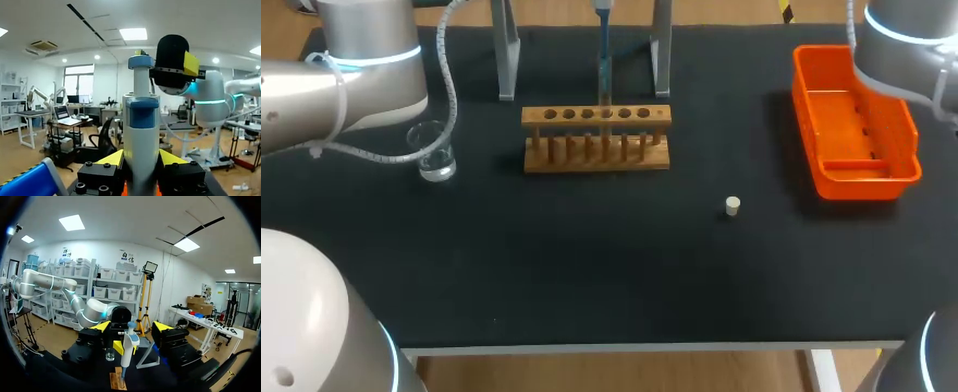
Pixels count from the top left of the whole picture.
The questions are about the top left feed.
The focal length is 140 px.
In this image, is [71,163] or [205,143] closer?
[71,163]

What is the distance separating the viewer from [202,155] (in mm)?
2106

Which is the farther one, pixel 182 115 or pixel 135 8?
pixel 182 115

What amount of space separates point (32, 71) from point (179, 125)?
16.981 feet

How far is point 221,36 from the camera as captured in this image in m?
2.507

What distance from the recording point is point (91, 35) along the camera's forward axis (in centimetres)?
307.9

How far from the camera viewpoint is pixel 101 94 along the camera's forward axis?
219.72 inches

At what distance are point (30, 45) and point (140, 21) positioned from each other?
10.397 feet

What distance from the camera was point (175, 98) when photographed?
17.000 feet

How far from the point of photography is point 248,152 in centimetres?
201.6

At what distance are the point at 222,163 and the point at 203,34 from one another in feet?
9.113

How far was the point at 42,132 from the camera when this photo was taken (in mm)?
3509

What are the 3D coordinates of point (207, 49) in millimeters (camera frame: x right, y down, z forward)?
(2256, -1448, 3474)

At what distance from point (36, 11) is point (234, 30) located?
393.0 centimetres

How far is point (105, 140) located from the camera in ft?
5.293

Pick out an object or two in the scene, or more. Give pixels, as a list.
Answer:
- pipette [140, 118]

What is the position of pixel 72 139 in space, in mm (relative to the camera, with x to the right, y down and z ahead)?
(-1146, 809, 2463)

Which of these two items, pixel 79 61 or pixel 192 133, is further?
pixel 79 61
